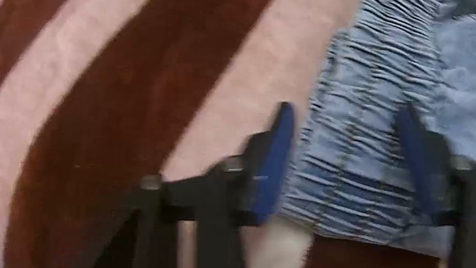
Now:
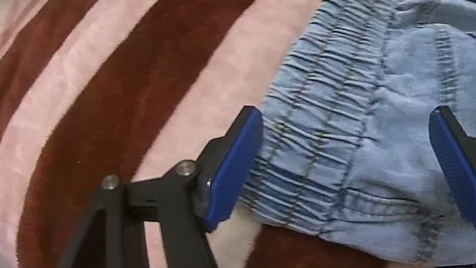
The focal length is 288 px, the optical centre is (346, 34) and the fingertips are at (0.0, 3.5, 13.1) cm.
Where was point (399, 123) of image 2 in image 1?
[459, 120]
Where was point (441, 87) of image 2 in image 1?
out of view
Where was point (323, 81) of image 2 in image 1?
[388, 78]
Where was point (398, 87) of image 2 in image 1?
[453, 82]
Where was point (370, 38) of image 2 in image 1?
[420, 30]
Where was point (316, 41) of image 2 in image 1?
[372, 30]
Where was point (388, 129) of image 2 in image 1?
[450, 127]
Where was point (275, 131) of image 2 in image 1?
[345, 133]
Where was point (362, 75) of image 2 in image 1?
[423, 71]
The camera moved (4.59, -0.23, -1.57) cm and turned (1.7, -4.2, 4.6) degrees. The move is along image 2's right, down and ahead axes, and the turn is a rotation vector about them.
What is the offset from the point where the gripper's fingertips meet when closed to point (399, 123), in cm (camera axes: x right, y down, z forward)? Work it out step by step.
In image 1: (459, 120)
Lens distortion: too large to triangulate
Depth by eye ≈ 14.4 cm
Right of the camera ≈ 2.8 cm
Down from the camera ≈ 4.7 cm
Offset = (right, down, depth) − fingertips = (2.8, 4.7, 14.4) − (0.0, 3.5, 13.1) = (2.8, 1.2, 1.3) cm
Between the fingers? maybe
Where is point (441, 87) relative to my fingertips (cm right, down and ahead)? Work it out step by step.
In image 1: out of view, so can't triangulate
Depth by eye ≈ 15.8 cm
Right of the camera ≈ 5.5 cm
Down from the camera ≈ 3.0 cm
Offset = (right, down, depth) − fingertips = (5.5, 3.0, 15.8) − (0.0, 3.5, 13.1) = (5.5, -0.5, 2.7) cm
Between the fingers? no
